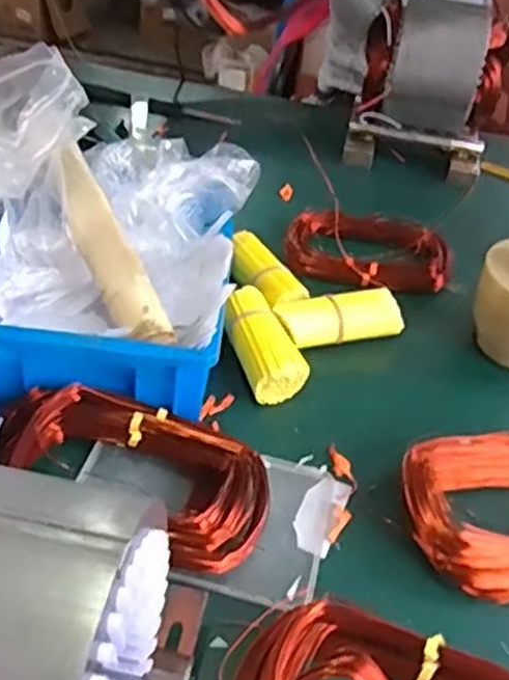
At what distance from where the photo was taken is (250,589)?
48.4 centimetres

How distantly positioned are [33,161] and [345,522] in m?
0.390

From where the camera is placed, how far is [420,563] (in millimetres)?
525

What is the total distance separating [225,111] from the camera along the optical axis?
114.0 centimetres

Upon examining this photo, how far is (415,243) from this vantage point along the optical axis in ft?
2.599

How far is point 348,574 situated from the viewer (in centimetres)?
50.5

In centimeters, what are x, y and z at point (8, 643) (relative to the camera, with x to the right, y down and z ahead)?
(-8.4, 10.3, 24.5)

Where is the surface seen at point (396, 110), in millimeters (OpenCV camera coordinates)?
(181, -291, 947)

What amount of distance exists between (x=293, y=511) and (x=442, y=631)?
129 mm

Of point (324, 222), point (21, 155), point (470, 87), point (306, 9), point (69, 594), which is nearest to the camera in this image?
point (69, 594)

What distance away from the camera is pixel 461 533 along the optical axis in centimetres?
50.3

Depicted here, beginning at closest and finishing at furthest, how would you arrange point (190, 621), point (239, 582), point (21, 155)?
1. point (190, 621)
2. point (239, 582)
3. point (21, 155)

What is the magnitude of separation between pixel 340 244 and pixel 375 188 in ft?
0.752

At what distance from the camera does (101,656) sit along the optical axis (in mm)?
256

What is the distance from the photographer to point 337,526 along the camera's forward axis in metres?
0.531

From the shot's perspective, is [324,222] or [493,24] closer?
[324,222]

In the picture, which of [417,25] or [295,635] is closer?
[295,635]

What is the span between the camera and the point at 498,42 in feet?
3.082

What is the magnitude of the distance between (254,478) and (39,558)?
0.264 m

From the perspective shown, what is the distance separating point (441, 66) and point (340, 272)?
312 mm

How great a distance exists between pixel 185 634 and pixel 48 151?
41.1 centimetres

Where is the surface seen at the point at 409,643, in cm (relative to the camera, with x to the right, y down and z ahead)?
(9.3, 18.2, 43.5)

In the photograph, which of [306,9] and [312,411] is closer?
[312,411]
